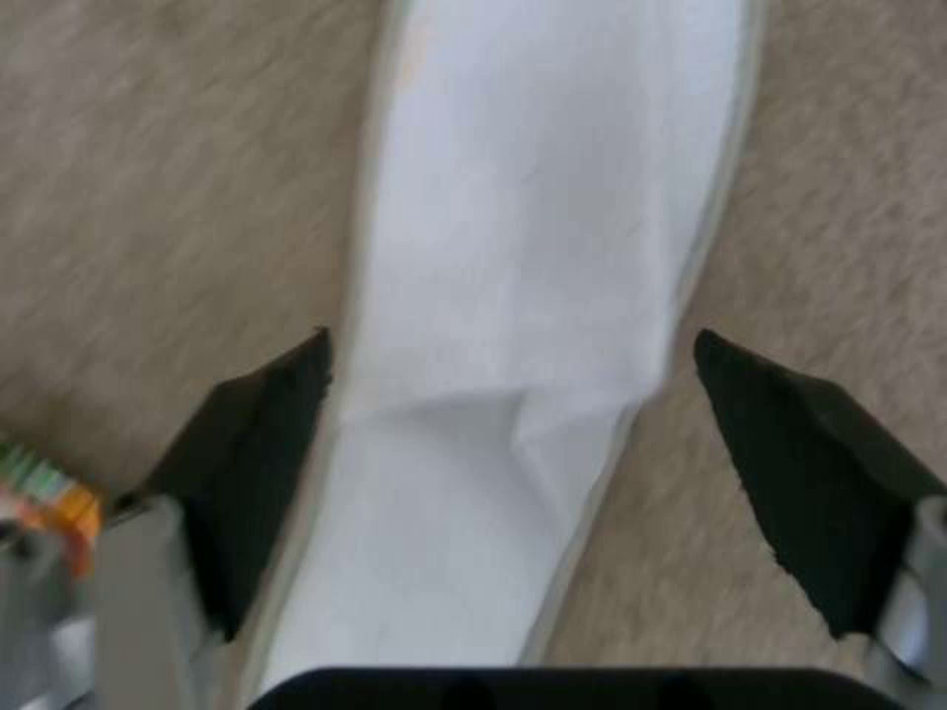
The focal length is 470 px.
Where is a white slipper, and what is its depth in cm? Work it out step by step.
Position in the image: (533, 295)
Opposite edges: (350, 313), (664, 376)
Apparent span = √((664 − 350)² + (376 − 313)²) = 320 px
Real span ≈ 10.6 cm
Depth = focal length × real span ÷ apparent span = 470 × 10.6 ÷ 320 = 15.6 cm
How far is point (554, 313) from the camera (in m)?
0.154
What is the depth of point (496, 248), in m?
0.152
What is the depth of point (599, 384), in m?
0.157
